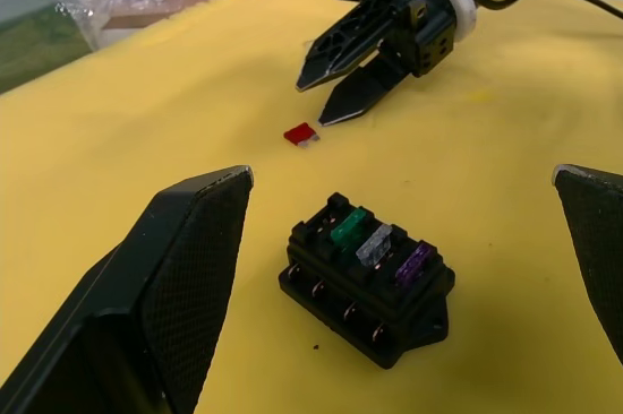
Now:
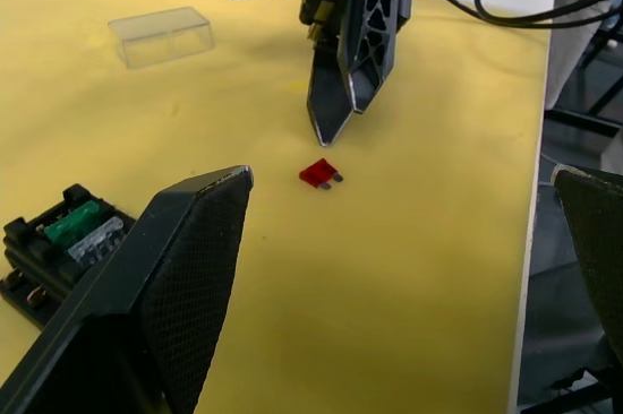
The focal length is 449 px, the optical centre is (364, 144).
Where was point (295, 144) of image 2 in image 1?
[494, 154]
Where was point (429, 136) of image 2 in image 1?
out of view
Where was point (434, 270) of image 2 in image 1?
out of view
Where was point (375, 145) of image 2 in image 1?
[574, 155]
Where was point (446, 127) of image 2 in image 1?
out of view
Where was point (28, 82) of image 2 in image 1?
[244, 100]
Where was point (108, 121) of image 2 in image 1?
[318, 134]
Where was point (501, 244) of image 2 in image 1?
out of view
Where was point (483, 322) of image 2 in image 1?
out of view
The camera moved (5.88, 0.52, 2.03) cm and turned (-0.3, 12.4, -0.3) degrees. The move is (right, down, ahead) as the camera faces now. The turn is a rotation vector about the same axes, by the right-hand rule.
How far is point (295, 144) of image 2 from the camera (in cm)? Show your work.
Match in image 1: (494, 154)
Lens distortion: small
Corrected for the turn = (494, 154) rotated by (0.3, -12.4, 0.3) degrees = (393, 152)
Shift in x = 393 - 295 = 98 px
Pixels from centre = 393 - 364 = 29 px
Depth = (focal length * move right - pixels from centre * move ahead) / shift = (449 * 5.88 - 29 * 2.03) / 98 = (2640.12 - 58.87) / 98 = 2581.25 / 98 = 26.3 cm
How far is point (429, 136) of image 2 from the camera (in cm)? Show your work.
Match in image 1: out of view, so can't triangulate
Depth ≈ 28.1 cm
